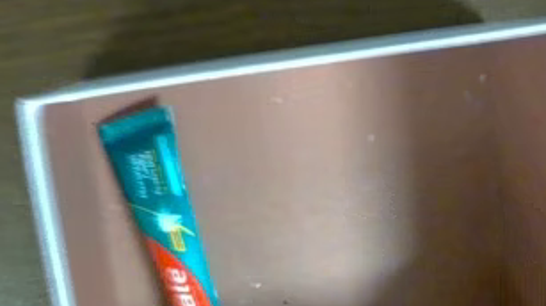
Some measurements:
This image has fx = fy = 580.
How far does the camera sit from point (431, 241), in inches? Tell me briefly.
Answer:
In camera coordinates, point (431, 241) has a depth of 11.5 inches.
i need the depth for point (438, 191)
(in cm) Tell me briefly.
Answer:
Seen from the camera, point (438, 191) lies at a depth of 28.8 centimeters.
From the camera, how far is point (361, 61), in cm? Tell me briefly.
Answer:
Measured from the camera, point (361, 61) is 27.0 centimeters away.
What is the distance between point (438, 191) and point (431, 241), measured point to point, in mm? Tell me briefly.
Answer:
A string stretched from point (438, 191) to point (431, 241) would measure 25 millimeters.
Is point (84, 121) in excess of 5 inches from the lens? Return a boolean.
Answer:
true
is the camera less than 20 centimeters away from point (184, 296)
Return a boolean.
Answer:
false
